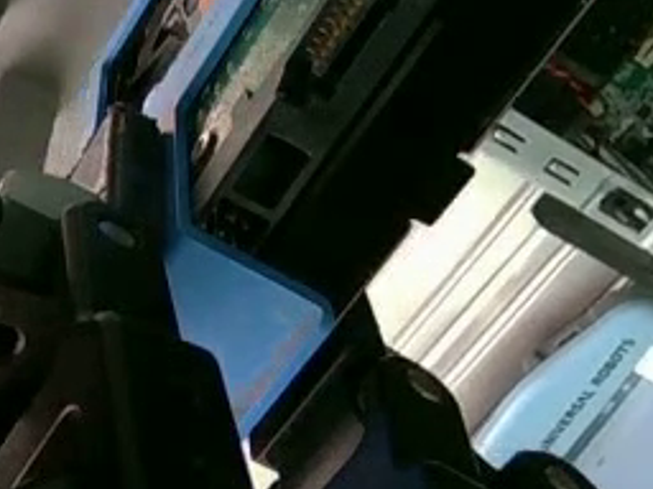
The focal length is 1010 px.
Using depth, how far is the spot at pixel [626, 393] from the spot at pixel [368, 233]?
45 centimeters
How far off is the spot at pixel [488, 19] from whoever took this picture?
13 centimeters
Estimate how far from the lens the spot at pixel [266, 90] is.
14 centimeters
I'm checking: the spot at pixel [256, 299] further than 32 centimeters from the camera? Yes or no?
no
